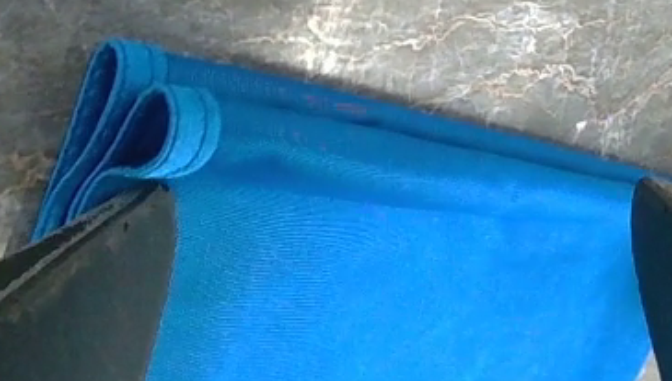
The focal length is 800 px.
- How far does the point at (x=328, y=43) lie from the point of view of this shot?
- 0.165 metres
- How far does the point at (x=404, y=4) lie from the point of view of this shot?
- 0.171 metres
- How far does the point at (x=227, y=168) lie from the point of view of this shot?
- 0.161 metres
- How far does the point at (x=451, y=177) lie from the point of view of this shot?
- 0.195 metres
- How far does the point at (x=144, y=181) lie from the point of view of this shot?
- 0.145 metres
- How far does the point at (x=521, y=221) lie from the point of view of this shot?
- 0.230 metres
